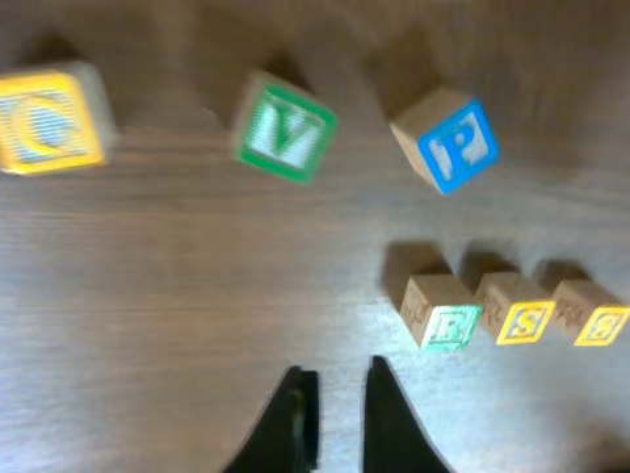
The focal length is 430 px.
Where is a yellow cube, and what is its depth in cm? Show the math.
Location: (38, 109)
Edges: (30, 70), (47, 171)
Apparent size = √((47 - 30)² + (171 - 70)²) = 102 px
True size ≈ 3.2 cm
Depth = focal length × true size / apparent size = 430 × 3.2 / 102 = 13.5 cm
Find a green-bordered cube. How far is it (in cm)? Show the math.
Location: (286, 124)
Edges: (266, 169), (299, 89)
Apparent size = √((299 - 266)² + (169 - 89)²) = 87 px
True size ≈ 3.2 cm
Depth = focal length × true size / apparent size = 430 × 3.2 / 87 = 15.8 cm
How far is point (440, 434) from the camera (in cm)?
33.1
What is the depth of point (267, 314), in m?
0.234
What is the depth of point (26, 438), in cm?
23.5
